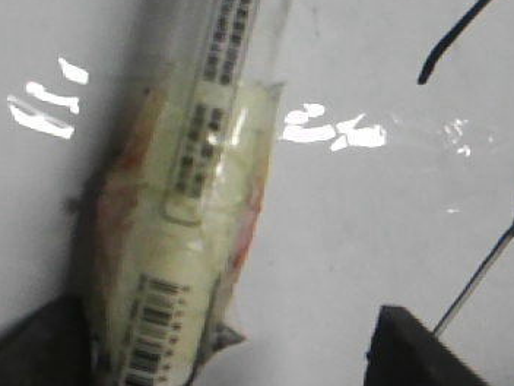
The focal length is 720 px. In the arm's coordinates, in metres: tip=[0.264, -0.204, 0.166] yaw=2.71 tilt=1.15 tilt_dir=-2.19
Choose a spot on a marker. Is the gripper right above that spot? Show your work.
Marker: at (216, 120)
Going straight down, the gripper lands at: (227, 354)
Offset right in the image ≈ -0.015 m
Offset up in the image ≈ 0.019 m
Image right, in the arm's axes = (cos(yaw), sin(yaw)) = (cos(2.71), sin(2.71)) = (-0.908, 0.418)
Image up, in the arm's axes = (-sin(yaw), cos(yaw)) = (-0.418, -0.908)
Move = offset right · image right + offset up · image up = -0.015 · (-0.908, 0.418) + 0.019 · (-0.418, -0.908) = (0.006, -0.024) m
New position = tip + move = (0.264, -0.204) + (0.006, -0.024) = (0.270, -0.228) m
Length of the move = √(0.006² + (-0.024)²) = 0.025 m
Lined up (within 0.02 m)? 0.025 ≥ 0.02, so no
